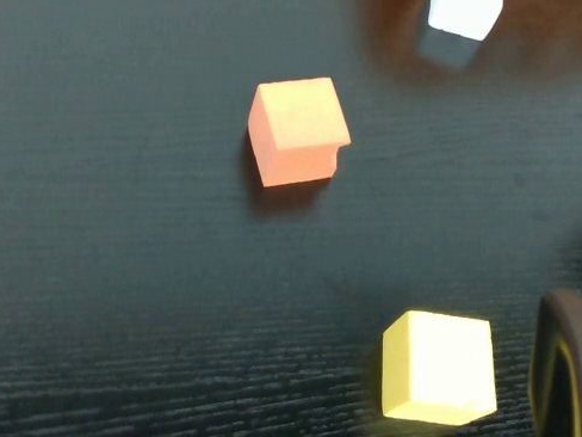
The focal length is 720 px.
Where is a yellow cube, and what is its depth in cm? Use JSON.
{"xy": [438, 354], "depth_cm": 28.8}
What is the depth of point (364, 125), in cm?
38.3
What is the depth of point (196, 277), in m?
0.32
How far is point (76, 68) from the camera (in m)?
0.36
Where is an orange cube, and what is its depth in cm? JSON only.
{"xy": [297, 125], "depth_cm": 32.8}
